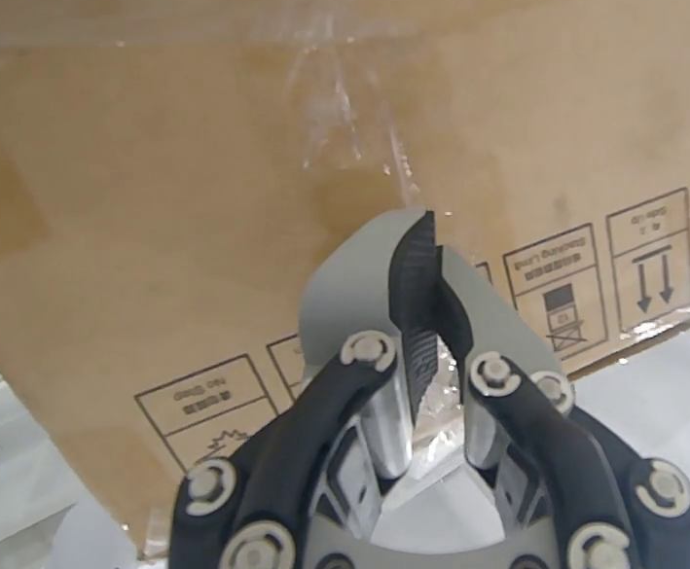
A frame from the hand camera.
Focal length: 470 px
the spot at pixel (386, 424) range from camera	4 inches
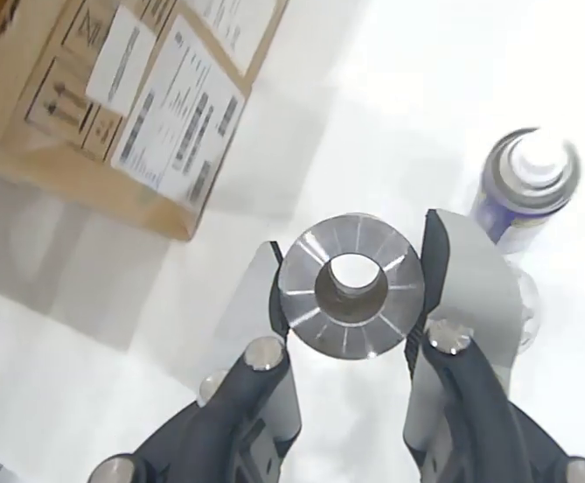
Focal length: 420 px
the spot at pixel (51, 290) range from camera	15 inches
